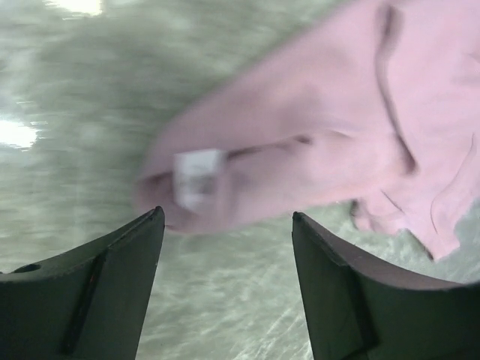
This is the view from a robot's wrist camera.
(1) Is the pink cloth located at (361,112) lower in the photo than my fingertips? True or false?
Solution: false
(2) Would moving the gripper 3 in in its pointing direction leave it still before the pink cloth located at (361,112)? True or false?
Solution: true
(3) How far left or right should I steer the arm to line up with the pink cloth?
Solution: 4.5 in right
